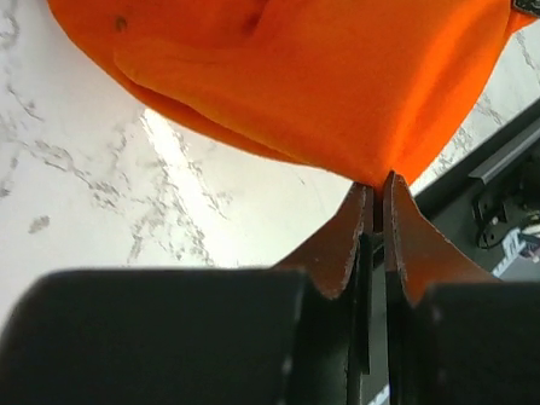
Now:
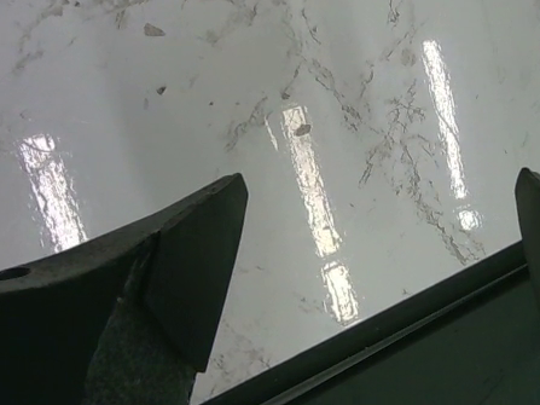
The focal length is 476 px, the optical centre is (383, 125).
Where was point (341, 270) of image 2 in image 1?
hidden
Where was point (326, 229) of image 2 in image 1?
hidden
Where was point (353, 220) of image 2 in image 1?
hidden
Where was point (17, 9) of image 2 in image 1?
out of view
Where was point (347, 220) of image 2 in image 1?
hidden
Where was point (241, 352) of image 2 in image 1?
out of view
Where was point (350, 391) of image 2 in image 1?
out of view
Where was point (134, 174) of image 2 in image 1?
out of view
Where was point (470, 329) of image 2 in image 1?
hidden
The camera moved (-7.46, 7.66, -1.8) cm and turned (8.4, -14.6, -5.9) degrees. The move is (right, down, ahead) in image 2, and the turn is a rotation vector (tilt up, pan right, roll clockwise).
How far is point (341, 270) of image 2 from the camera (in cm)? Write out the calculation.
In image 1: hidden, so can't triangulate
Depth by eye: about 31.8 cm
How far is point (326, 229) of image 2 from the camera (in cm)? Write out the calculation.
In image 1: hidden, so can't triangulate
Depth by eye: about 31.3 cm
